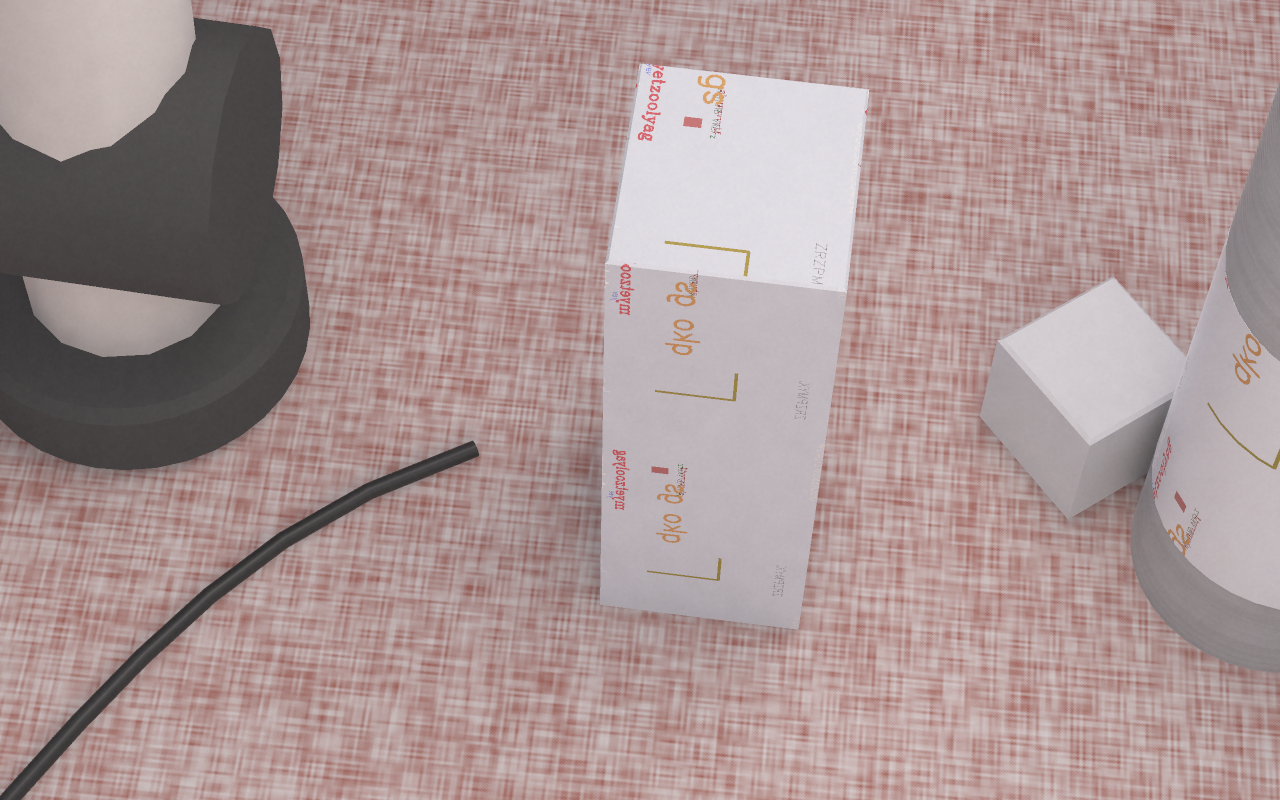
The z-distance from the camera to the box located at (723,339) is 73.4 cm.
Pixel (249,290) sits 89.1 cm from the camera.
The direct distance between the cube located at (1083,395) and the box located at (723,339) works out to 17.3 cm.
The 3D distance between pixel (249,290) and pixel (840,505) comes to 20.9 cm.
The distance from the camera to pixel (632,169) is 72.9 cm.
distance from pixel (194,92) to pixel (632,169) is roughly 14.8 cm
